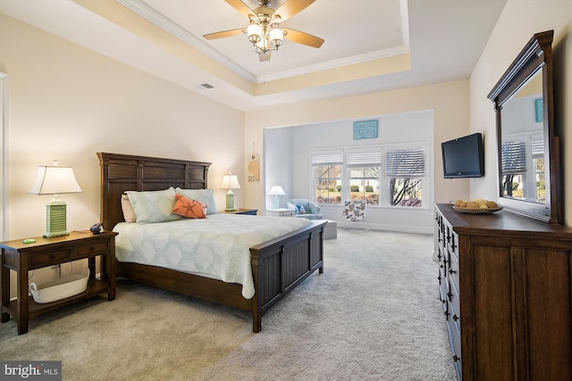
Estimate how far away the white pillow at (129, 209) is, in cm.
332.6
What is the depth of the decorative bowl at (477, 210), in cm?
189.0
